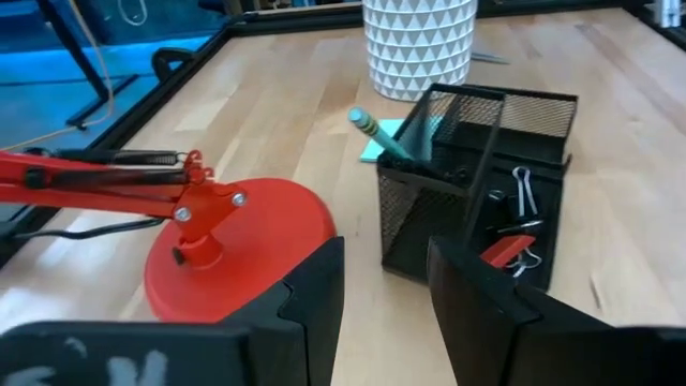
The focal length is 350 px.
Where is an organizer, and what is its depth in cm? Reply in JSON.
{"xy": [477, 132], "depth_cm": 26.7}
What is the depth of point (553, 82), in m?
0.427
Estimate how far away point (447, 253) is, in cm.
9.3
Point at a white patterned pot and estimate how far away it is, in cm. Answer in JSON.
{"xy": [418, 30], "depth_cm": 37.2}
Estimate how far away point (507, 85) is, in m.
0.434
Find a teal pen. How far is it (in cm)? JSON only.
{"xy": [360, 118], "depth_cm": 14.6}
